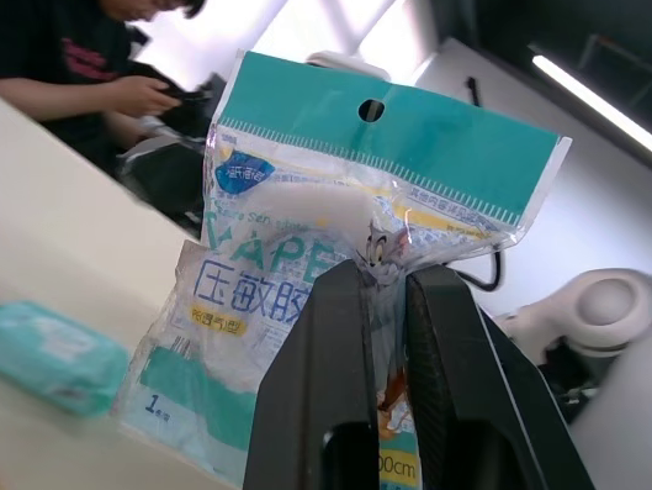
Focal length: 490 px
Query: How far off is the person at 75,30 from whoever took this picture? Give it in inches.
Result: It's roughly 36.9 in from the lens.
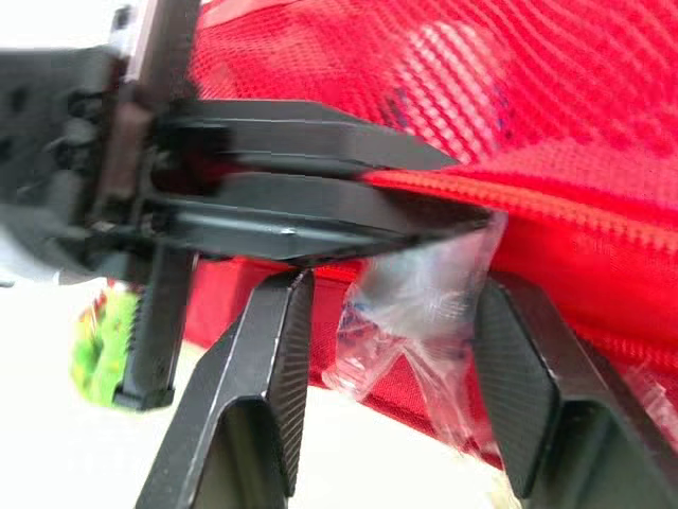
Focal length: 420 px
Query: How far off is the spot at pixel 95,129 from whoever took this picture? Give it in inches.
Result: It's roughly 3.0 in from the lens.
